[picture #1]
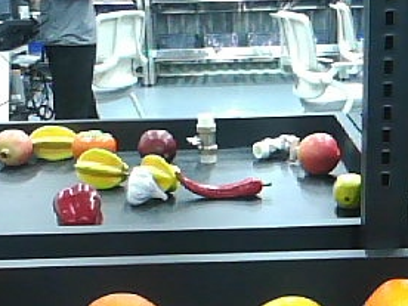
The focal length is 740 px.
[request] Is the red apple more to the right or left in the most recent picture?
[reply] right
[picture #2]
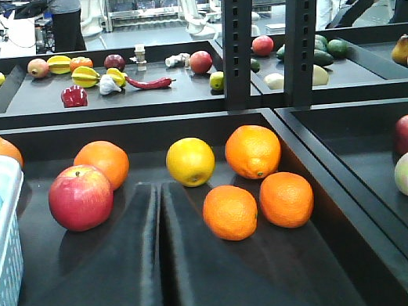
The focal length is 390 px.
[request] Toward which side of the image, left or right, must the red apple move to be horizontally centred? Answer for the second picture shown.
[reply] right
